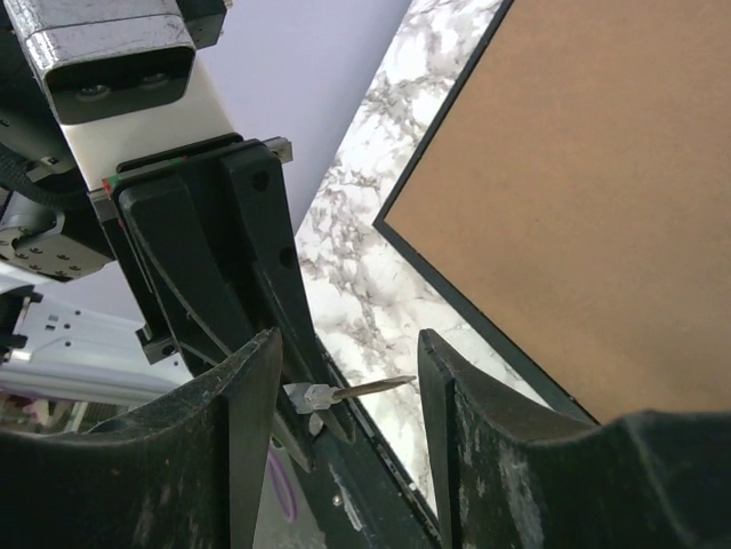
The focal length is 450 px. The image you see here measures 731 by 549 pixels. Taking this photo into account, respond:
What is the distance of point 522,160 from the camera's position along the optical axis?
1.411 feet

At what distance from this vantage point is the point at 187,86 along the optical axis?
0.17m

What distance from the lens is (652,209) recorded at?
0.32 meters

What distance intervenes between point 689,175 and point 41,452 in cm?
37.7

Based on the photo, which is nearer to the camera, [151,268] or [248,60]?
[151,268]

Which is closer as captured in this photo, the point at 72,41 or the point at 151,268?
the point at 72,41

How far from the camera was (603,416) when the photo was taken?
30.5cm

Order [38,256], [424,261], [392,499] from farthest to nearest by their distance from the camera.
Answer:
[424,261], [392,499], [38,256]

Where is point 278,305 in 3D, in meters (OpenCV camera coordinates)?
(-0.036, 0.011, 0.179)

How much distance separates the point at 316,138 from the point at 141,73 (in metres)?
0.69

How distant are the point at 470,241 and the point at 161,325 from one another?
322 millimetres

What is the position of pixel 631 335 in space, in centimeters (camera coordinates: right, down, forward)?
(18.1, 4.0, 30.7)

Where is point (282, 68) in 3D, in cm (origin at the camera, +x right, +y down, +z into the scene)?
(-14.1, -34.2, 72.6)

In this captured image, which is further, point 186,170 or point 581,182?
point 581,182

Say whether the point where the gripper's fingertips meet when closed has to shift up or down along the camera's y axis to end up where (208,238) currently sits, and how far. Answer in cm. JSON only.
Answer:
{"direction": "up", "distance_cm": 3.5}

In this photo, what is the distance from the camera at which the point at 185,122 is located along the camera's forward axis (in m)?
0.17

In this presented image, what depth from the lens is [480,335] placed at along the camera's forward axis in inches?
16.07

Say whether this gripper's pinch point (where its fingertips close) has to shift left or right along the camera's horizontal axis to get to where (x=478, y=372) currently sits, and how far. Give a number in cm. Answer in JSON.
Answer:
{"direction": "right", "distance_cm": 3.1}

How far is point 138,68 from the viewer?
13.2 cm

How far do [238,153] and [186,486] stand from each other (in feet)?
0.42

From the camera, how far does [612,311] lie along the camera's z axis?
1.054 feet

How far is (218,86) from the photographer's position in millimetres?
697

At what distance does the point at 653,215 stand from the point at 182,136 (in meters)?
0.31

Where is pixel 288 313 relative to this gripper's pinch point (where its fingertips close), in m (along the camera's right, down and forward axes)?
(-0.026, -0.005, 0.031)

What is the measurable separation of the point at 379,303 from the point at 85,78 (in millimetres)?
450

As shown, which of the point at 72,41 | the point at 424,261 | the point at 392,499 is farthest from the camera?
the point at 424,261

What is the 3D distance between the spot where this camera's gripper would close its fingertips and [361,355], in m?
0.41
